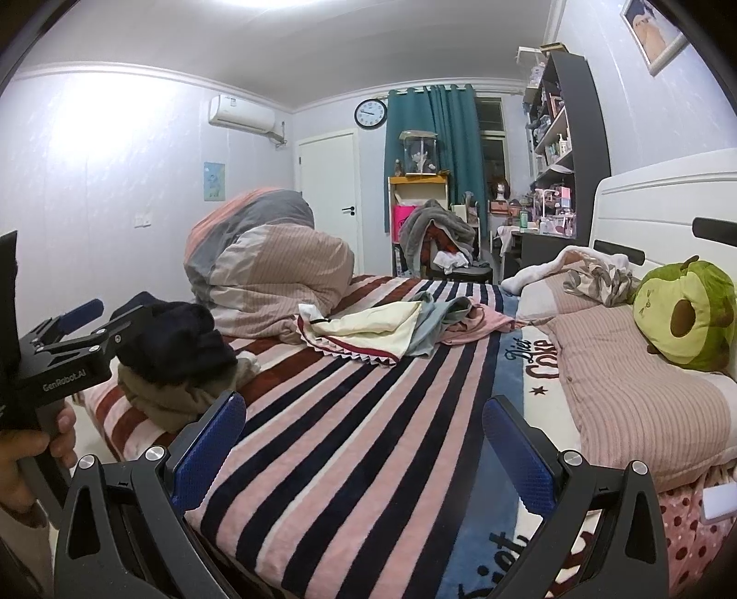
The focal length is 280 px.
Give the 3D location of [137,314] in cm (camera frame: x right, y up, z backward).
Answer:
(-15.5, -0.1, -15.2)

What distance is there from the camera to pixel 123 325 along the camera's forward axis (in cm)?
13.9

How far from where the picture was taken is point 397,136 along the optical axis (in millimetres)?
2778

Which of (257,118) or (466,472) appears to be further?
(257,118)

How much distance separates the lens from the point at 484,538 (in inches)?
8.53

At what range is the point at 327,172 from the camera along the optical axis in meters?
3.36

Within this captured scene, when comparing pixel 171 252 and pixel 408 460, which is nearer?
pixel 408 460

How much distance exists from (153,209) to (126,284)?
67.8 cm

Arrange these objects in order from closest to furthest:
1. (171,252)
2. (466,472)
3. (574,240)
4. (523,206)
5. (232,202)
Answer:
(466,472)
(232,202)
(574,240)
(171,252)
(523,206)

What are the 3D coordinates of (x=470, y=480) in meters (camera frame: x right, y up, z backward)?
(0.143, -0.218, -0.305)

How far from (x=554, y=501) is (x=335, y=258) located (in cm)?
93.8

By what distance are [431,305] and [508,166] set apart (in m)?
2.77

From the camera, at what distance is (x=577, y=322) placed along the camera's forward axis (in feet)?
2.00

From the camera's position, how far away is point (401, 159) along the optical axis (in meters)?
2.81

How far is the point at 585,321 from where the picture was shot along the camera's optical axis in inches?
23.31

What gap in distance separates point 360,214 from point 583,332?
3.12 metres

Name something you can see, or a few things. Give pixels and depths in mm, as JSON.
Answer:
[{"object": "striped bed", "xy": [368, 438], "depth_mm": 408}, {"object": "cream garment", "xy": [368, 325], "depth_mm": 749}]

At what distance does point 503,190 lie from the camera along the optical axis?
8.493ft
